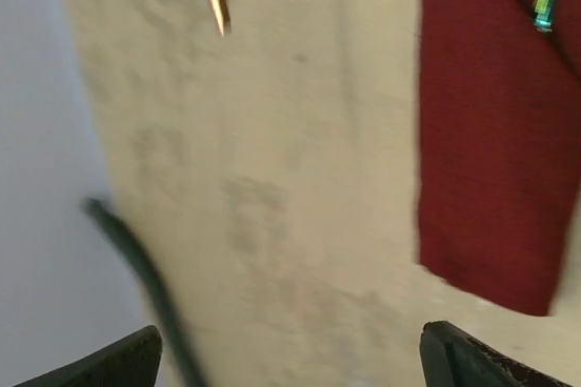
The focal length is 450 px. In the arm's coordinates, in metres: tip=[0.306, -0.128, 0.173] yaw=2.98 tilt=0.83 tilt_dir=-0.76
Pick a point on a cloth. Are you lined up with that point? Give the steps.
Cloth: at (511, 78)
Where the gripper would land if lowered vertically: (470, 234)
Gap right in the picture ≈ 0.009 m
Gap up in the picture ≈ 0.076 m
Picture right, in the arm's axes = (cos(yaw), sin(yaw)) = (cos(2.98), sin(2.98)) = (-0.987, 0.161)
Picture up, in the arm's axes = (-sin(yaw), cos(yaw)) = (-0.161, -0.987)
Move = gap right × picture right + gap up × picture up = 0.009 × (-0.987, 0.161) + 0.076 × (-0.161, -0.987) = (-0.021, -0.074) m
New position = tip + move = (0.306, -0.128) + (-0.021, -0.074) = (0.285, -0.202) m
Length of the move = √((-0.021)² + (-0.074)²) = 0.077 m
Lined up (within 0.02 m)? 0.077 ≥ 0.02, so no
